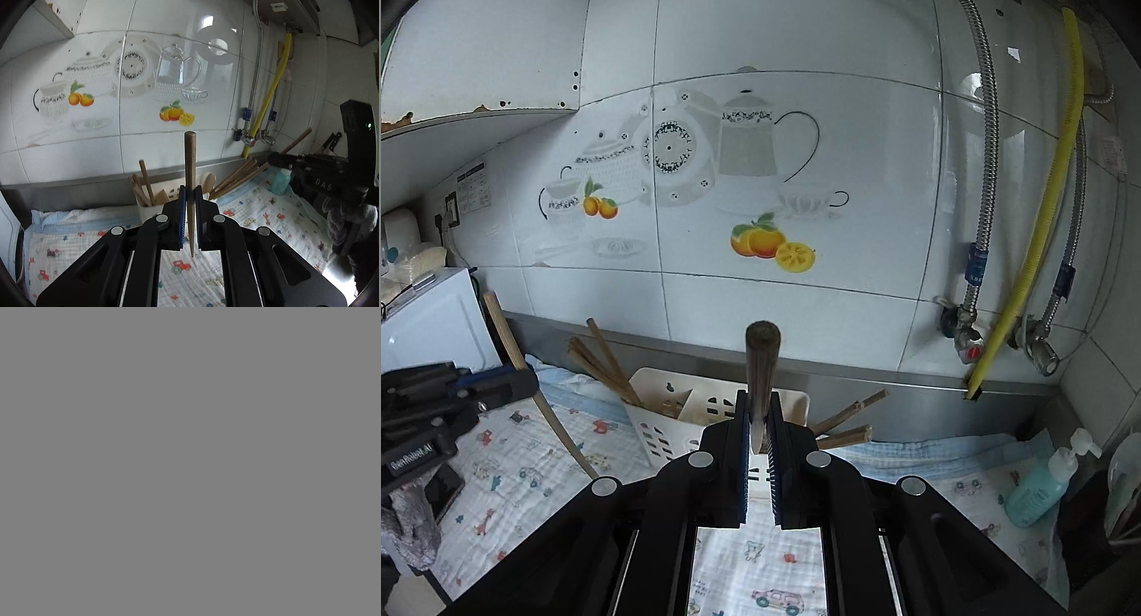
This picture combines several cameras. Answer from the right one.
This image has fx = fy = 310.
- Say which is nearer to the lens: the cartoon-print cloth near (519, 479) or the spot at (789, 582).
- That's the spot at (789, 582).
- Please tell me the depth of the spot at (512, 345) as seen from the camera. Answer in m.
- Somewhere near 0.134 m.
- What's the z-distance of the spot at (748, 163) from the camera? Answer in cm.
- 31.5 cm, roughly.
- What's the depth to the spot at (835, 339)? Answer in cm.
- Roughly 38.9 cm from the viewpoint.
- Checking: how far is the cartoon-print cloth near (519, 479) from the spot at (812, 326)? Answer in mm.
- About 485 mm apart.
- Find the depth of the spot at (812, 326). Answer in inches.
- 15.3 in from the camera.
